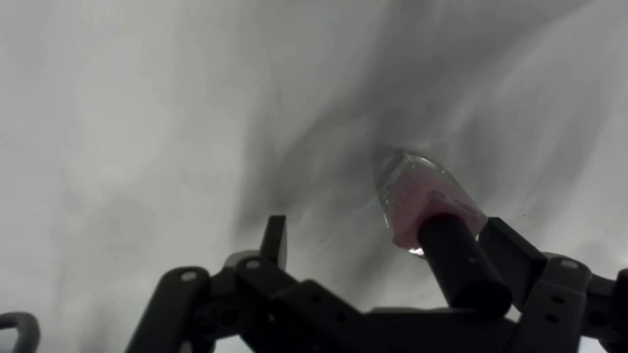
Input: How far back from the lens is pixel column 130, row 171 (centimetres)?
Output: 16.8 centimetres
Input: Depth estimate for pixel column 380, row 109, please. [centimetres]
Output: 16.0 centimetres
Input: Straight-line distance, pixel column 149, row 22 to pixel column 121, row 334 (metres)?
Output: 0.169 metres
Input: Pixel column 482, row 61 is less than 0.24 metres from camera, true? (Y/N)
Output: Y
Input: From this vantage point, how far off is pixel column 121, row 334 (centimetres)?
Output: 20.5 centimetres
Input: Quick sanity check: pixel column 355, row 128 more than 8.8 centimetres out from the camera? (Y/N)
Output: Y
